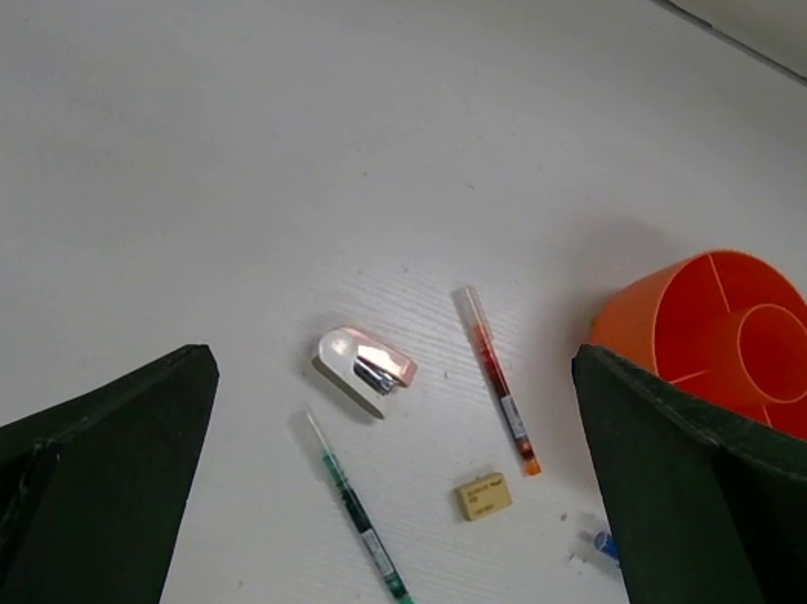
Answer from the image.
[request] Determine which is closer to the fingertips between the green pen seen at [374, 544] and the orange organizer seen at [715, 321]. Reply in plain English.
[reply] Checking the green pen seen at [374, 544] against the orange organizer seen at [715, 321], the one nearer my gripper is the green pen.
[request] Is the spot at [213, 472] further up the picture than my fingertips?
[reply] No.
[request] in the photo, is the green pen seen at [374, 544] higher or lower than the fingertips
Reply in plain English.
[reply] In the photo, the green pen seen at [374, 544] appears lower than the fingertips.
